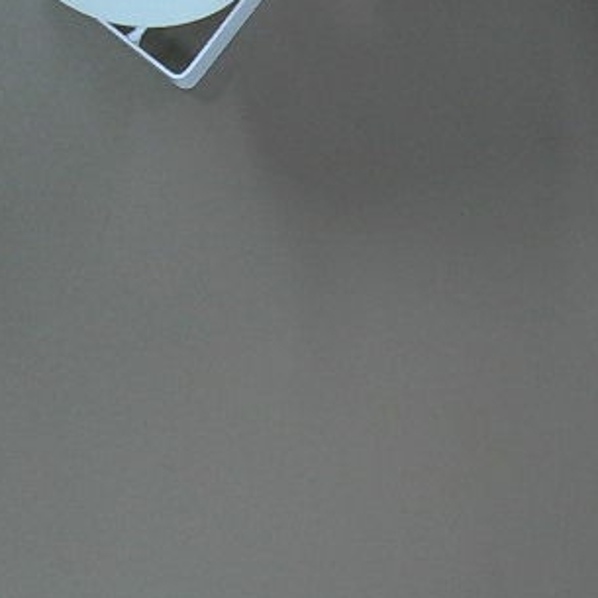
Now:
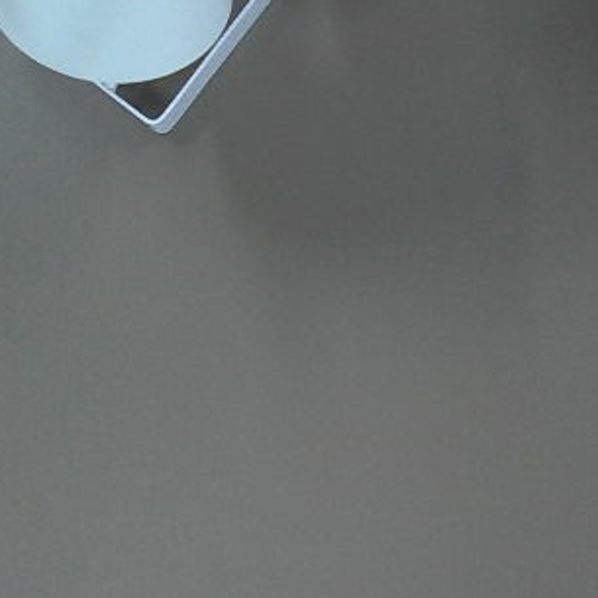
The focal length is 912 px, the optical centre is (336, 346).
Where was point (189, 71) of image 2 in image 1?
[215, 21]
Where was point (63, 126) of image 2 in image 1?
[85, 81]
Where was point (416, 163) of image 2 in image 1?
[447, 123]
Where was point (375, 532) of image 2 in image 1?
[400, 499]
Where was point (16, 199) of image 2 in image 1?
[36, 155]
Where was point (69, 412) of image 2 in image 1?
[89, 374]
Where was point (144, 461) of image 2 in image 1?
[165, 425]
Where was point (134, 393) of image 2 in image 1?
[156, 355]
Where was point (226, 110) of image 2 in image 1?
[252, 67]
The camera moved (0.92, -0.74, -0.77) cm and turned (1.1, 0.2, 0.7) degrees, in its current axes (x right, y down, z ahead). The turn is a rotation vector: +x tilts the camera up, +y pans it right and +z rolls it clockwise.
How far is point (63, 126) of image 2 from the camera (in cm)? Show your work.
Same point in image 1: (85, 81)
Lens distortion: small
With the camera's turn undone = (85, 81) rotated by (-1.1, -0.2, -0.7) degrees = (80, 103)
Parallax in y = 103 - 126 = -23 px
Pixels from centre = 103 - 346 = -243 px
Depth = (focal length * move down - pixels from centre * move ahead) / parallax = (912 * (-0.74) - (-243) * (-0.77)) / (-23) = (-674.88 - 187.11) / (-23) = -861.99 / (-23) = 37.5 cm
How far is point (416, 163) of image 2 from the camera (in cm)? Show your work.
Same point in image 1: (447, 123)
Lens distortion: small
With the camera's turn undone = (447, 123) rotated by (-1.1, -0.2, -0.7) degrees = (441, 140)
Parallax in x = 441 - 416 = 25 px
Pixels from centre = 441 - 336 = 105 px
Depth = (focal length * move right - pixels from centre * move ahead) / parallax = (912 * 0.92 - 105 * (-0.77)) / 25 = (839.04 - (-80.85)) / 25 = 919.89 / 25 = 36.8 cm
